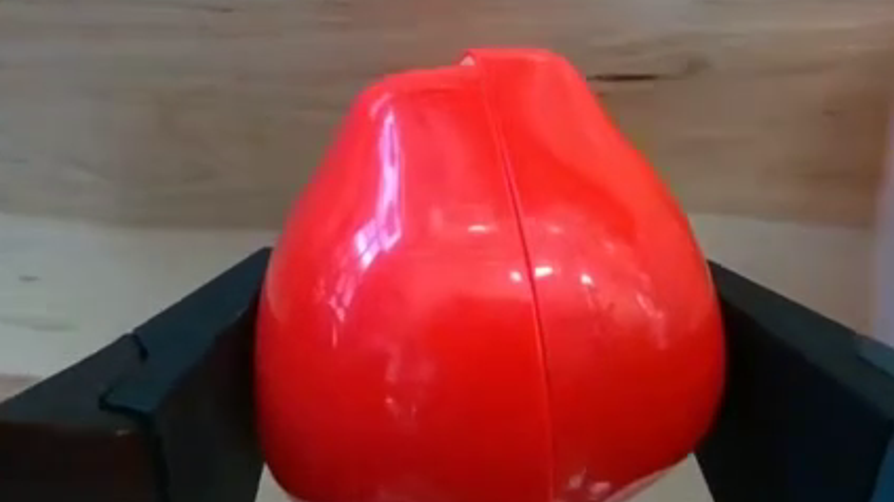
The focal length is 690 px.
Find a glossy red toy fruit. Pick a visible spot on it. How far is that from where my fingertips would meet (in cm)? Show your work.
Where the fingertips would meet: pixel (486, 284), depth: about 11.0 cm
Glossy red toy fruit: pixel (490, 325), depth: about 6.8 cm
Ahead = object depth - fingertip depth = 6.8 - 11.0 = -4.2 cm
Right of the fingertips: about -0.3 cm
Down from the fingertips: about -0.3 cm
Straight-line distance = sqrt(ahead^2 + right^2 + down^2) = sqrt((-4.2)^2 + (-0.3)^2 + (-0.3)^2) = 4.2 cm
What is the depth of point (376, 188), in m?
0.07
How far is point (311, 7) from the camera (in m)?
0.11
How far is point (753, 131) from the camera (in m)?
0.12
